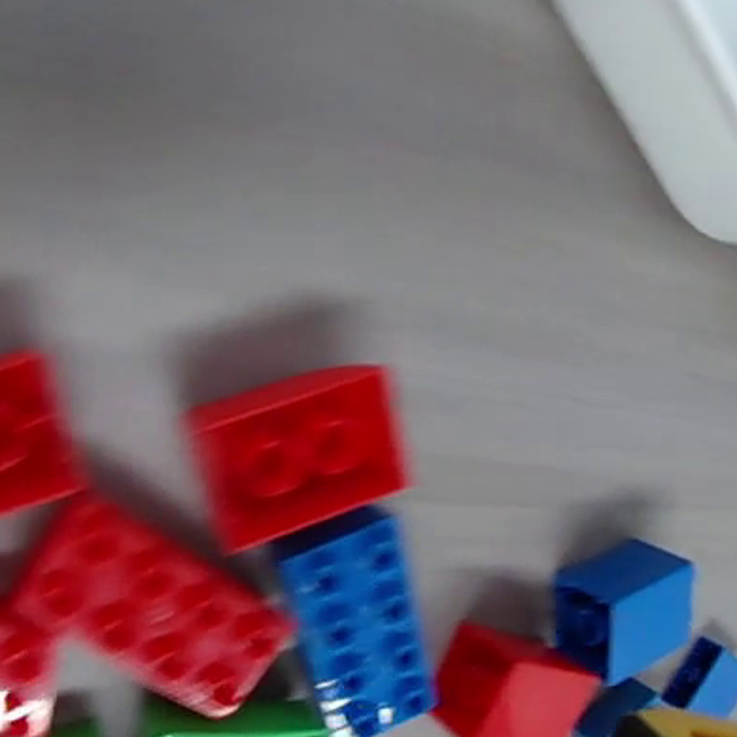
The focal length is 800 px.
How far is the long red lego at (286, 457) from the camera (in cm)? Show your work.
Actual size ≈ 4.9 cm
Endpoints: (205, 483), (393, 424)
Apparent size = √((393 - 205)² + (483 - 424)²) = 197 px
Distance from the camera = focal length · actual size / apparent size = 800 · 4.9 / 197 = 19.9 cm
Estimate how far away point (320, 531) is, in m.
0.20
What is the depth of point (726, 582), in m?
0.28
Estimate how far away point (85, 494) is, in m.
0.18
